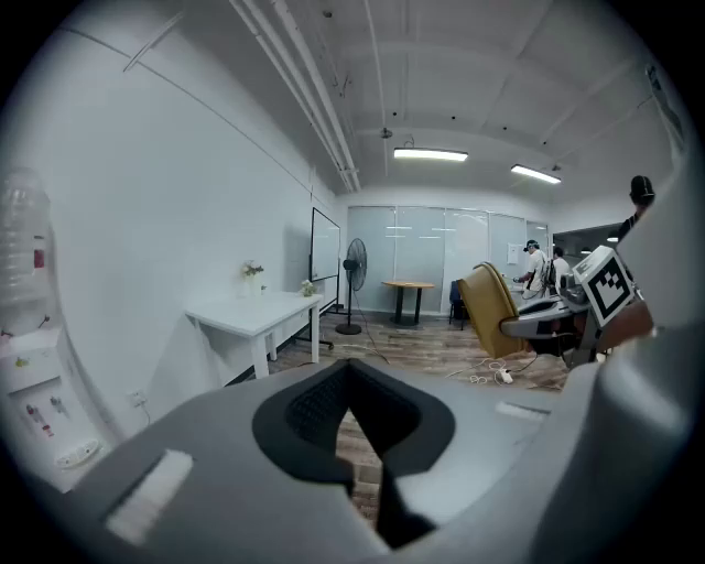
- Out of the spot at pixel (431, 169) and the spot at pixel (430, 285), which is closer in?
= spot at pixel (430, 285)
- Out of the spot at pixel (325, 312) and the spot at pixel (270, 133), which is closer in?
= spot at pixel (270, 133)
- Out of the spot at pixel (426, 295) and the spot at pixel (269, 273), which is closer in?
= spot at pixel (269, 273)
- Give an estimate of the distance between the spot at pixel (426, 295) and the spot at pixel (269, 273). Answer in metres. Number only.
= 3.25
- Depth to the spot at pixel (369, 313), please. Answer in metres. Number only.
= 3.65
